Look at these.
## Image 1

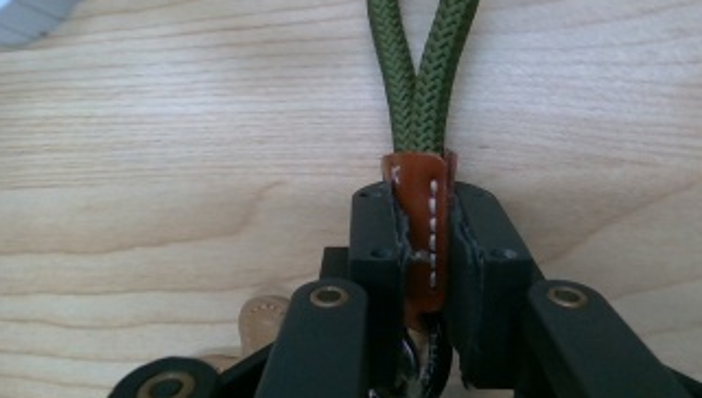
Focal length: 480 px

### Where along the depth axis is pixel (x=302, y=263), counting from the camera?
4.9 inches, roughly.

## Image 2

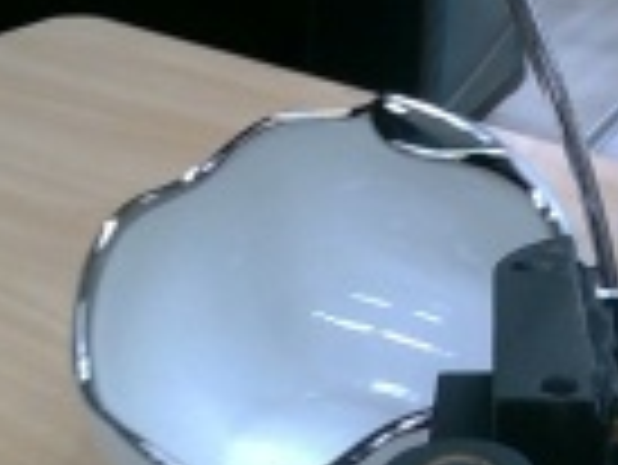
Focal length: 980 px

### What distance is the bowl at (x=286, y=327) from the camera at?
Roughly 12.3 inches from the viewpoint.

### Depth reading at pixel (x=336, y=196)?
Roughly 11.8 inches from the viewpoint.

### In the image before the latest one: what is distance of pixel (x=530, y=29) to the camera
Looks like 4.3 inches.

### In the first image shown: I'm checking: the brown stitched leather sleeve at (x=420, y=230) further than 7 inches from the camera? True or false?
False.

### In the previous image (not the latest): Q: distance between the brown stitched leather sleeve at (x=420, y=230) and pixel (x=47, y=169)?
The distance is about 4.5 inches.

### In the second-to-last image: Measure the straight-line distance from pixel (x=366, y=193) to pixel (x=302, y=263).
I'd say 1.5 inches.

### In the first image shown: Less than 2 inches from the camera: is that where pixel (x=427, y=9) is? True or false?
False.

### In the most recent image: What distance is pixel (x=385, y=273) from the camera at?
About 12.0 inches from the camera.

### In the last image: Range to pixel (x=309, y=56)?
The camera is 60.0 inches from pixel (x=309, y=56).

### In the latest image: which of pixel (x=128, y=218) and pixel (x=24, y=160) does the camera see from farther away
Pixel (x=24, y=160), I'd say.

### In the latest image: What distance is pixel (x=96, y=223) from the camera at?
18.0 inches.

